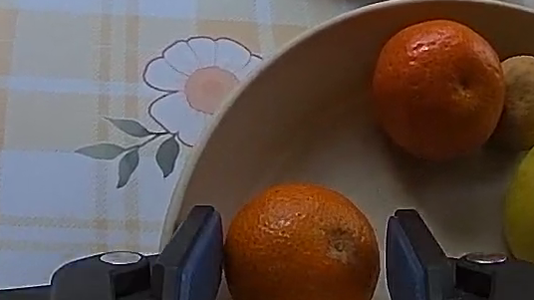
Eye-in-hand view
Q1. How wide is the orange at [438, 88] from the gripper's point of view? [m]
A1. roughly 0.038 meters

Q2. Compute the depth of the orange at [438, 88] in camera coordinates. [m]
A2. roughly 0.199 meters

